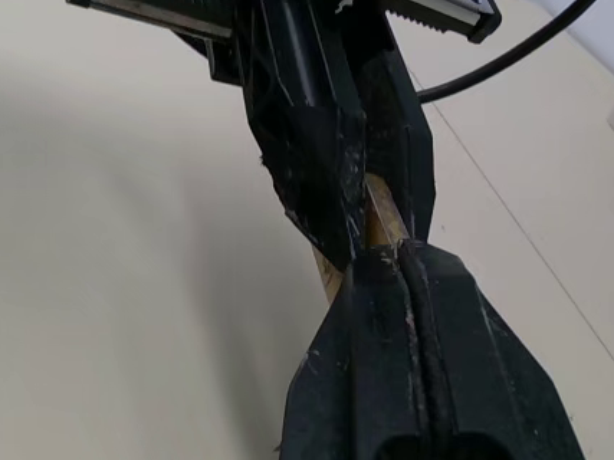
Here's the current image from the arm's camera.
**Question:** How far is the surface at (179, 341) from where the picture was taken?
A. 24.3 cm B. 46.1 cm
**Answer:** A

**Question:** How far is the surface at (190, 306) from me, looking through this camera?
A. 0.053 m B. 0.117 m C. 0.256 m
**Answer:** C

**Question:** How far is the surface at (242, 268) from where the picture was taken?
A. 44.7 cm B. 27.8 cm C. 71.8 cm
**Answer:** B

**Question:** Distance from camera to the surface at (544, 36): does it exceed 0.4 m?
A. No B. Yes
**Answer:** A

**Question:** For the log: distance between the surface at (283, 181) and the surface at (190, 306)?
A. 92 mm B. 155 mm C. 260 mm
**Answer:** B

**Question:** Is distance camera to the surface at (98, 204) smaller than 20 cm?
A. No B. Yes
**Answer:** A

